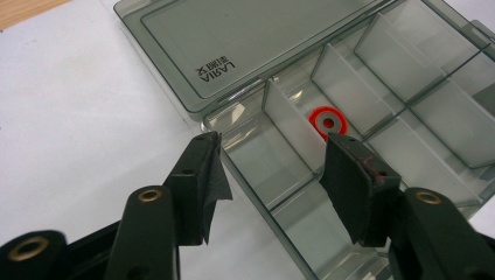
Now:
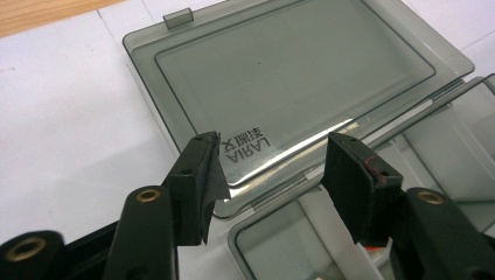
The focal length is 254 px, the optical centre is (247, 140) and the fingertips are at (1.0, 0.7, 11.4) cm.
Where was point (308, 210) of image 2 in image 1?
[275, 119]
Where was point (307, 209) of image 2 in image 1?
[274, 118]
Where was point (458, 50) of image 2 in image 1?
out of view
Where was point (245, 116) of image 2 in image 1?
[215, 51]
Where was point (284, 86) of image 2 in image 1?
[247, 27]
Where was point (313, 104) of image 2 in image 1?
[272, 36]
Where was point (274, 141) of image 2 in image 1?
[238, 64]
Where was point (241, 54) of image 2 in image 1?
[211, 9]
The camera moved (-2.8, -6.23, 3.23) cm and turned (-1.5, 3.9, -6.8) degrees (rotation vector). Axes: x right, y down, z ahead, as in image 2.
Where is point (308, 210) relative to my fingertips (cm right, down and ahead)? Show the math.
Match in image 1: (275, 119)
Lens distortion: small
Without the rotation = (275, 119) rotated by (1.5, -3.9, 6.8) degrees = (260, 115)
Shift in y = 115 - 210 = -95 px
Pixels from centre = 115 - 140 = -25 px
Depth = (focal length × move down - pixels from centre × move ahead) / shift = (254 × (-6.23) - (-25) × 3.23) / (-95) = (-1582.42 - (-80.75)) / (-95) = -1501.67 / (-95) = 15.8 cm
Right of the camera = (x - centre x) × depth / focal length = (308 - 247) × 15.8 / 254 = 3.8 cm
Down from the camera = (y - centre y) × depth / focal length = (210 - 140) × 15.8 / 254 = 4.4 cm
Offset = (right, down, depth) - fingertips = (3.8, 4.4, 15.8) - (1.0, 0.7, 11.4) = (2.8, 3.7, 4.4) cm
Between the fingers? no
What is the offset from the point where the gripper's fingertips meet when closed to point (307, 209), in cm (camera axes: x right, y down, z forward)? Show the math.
Match in image 1: (274, 118)
Lens distortion: small
Without the rotation = (274, 118) rotated by (1.5, -3.9, 6.8) degrees = (259, 114)
Shift in y = 114 - 209 = -95 px
Pixels from centre = 114 - 140 = -26 px
Depth = (focal length × move down - pixels from centre × move ahead) / shift = (254 × (-6.23) - (-26) × 3.23) / (-95) = (-1582.42 - (-83.98)) / (-95) = -1498.44 / (-95) = 15.8 cm
Right of the camera = (x - centre x) × depth / focal length = (307 - 247) × 15.8 / 254 = 3.7 cm
Down from the camera = (y - centre y) × depth / focal length = (209 - 140) × 15.8 / 254 = 4.3 cm
Offset = (right, down, depth) - fingertips = (3.7, 4.3, 15.8) - (1.0, 0.7, 11.4) = (2.7, 3.6, 4.4) cm
Between the fingers? no
